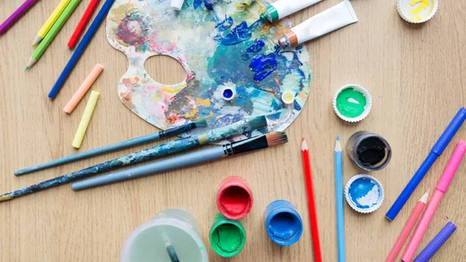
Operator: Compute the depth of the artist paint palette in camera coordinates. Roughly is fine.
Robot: 574 millimeters
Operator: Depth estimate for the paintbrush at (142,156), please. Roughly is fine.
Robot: 569 millimeters
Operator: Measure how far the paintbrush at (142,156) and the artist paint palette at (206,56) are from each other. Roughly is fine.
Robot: 128 millimeters
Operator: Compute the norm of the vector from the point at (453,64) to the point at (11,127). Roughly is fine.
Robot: 491 millimeters
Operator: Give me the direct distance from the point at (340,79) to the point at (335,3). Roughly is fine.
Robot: 83 millimeters
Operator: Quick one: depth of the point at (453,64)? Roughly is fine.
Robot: 581 millimeters
